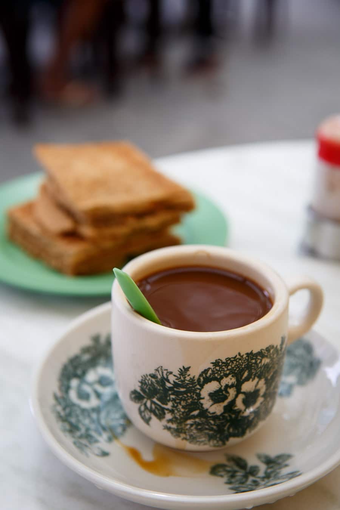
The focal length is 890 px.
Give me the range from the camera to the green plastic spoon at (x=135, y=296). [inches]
Close to 14.7 inches.

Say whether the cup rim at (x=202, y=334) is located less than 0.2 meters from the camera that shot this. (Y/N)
N

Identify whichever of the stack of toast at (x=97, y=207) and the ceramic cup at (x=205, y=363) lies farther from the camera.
That would be the stack of toast.

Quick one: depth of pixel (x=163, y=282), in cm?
Depth: 41.5 centimeters.

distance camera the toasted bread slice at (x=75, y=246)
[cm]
It's about 60.2 centimeters away.

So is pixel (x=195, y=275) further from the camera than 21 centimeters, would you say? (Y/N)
Y

